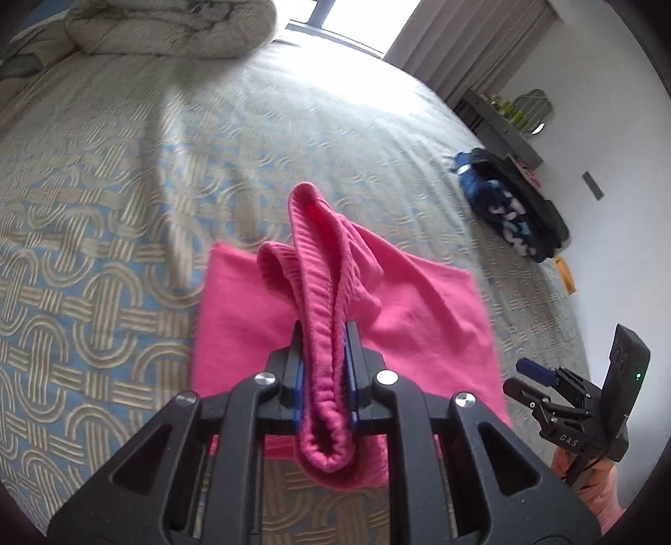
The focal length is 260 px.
The range offset of the spot at pixel column 437, row 123 beyond the spot at pixel column 413, row 226 is 0.36 meters.
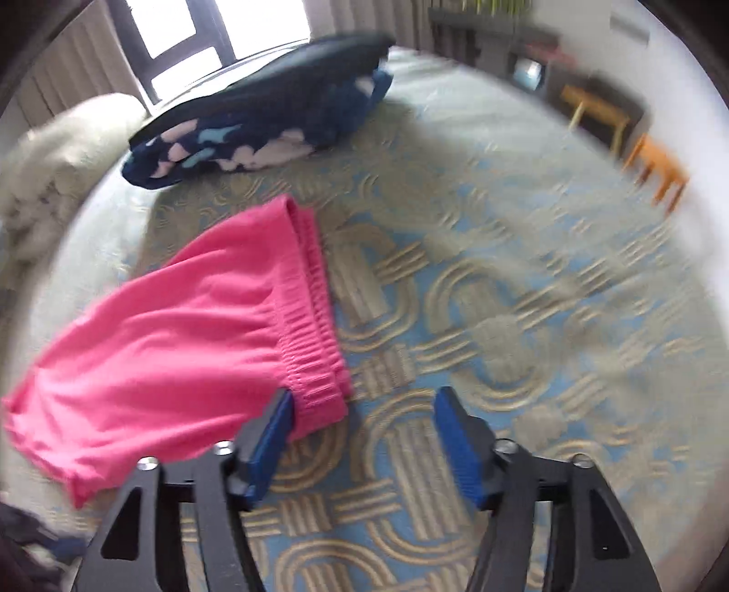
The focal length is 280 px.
The range offset of the spot at pixel column 351, row 137 beyond the spot at pixel column 317, row 538 is 0.16 meters.
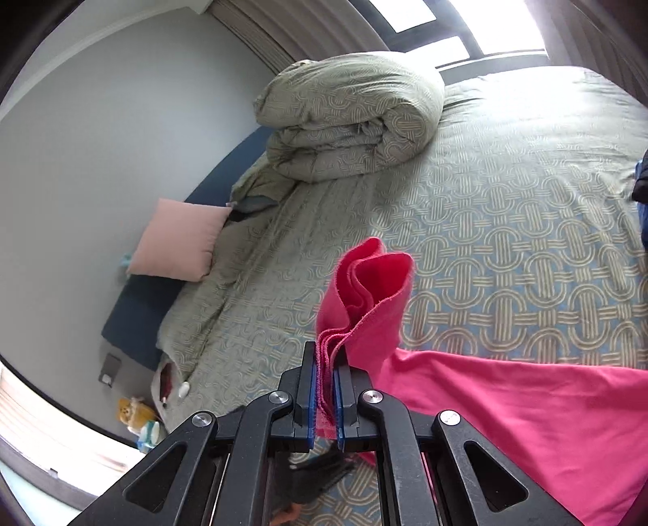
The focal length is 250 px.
The range offset of the spot at pixel column 299, row 232 beyond the spot at pixel column 470, row 296 is 0.39 meters.
